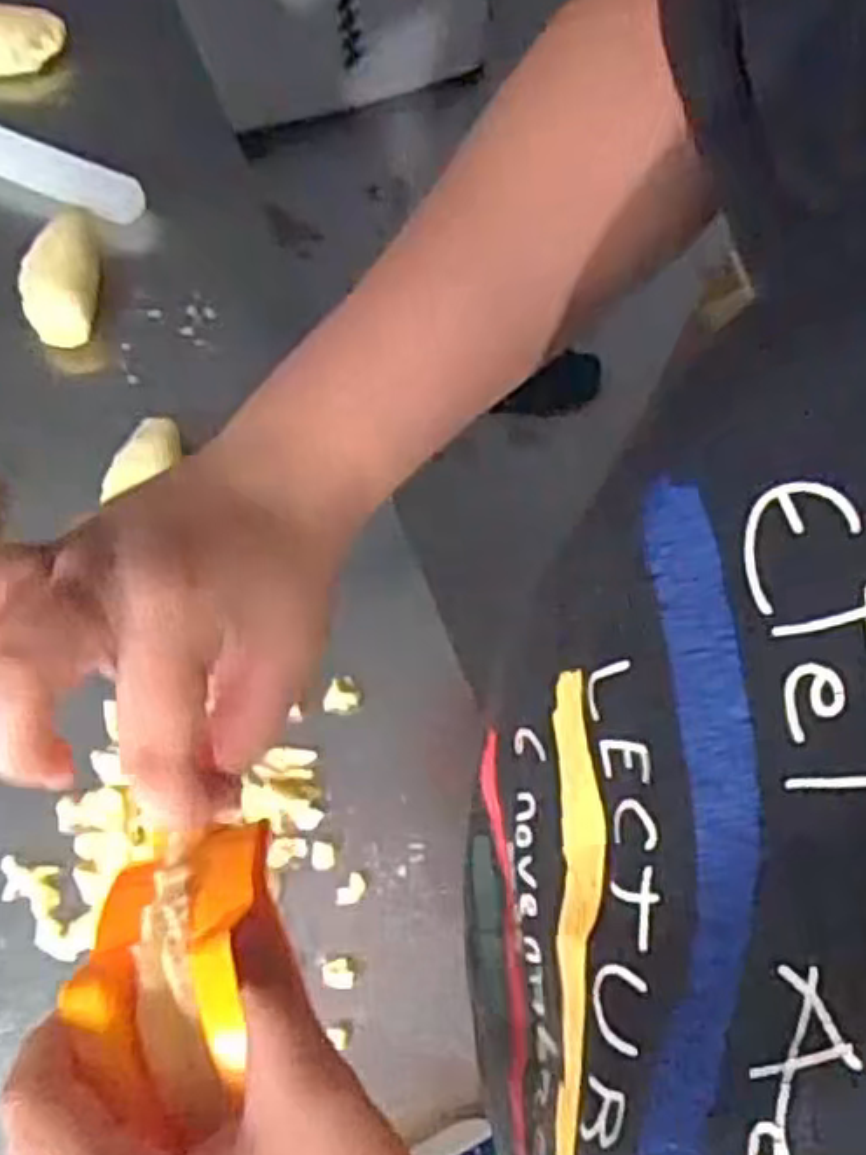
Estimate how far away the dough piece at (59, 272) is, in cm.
61.9
